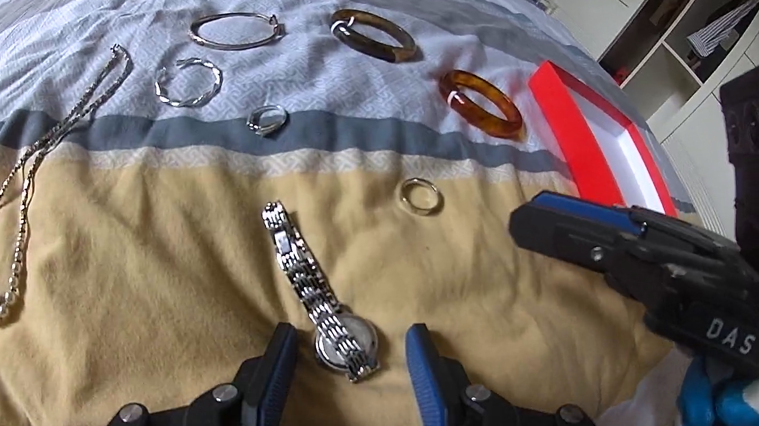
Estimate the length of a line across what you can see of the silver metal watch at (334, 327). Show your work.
Real size ≈ 5.8 cm
Endpoints: (274, 247), (369, 374)
Apparent size = √((369 − 274)² + (374 − 247)²) = 159 px
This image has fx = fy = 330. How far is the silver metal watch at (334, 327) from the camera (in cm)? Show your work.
Depth = focal length × real size / apparent size = 330 × 5.8 / 159 = 12.0 cm
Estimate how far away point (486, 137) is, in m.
0.205
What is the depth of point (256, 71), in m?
0.164
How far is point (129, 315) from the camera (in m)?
0.088
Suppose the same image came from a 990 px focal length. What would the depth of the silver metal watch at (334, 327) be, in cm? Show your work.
Depth = focal length × real size / apparent size = 990 × 5.8 / 159 = 36.1 cm
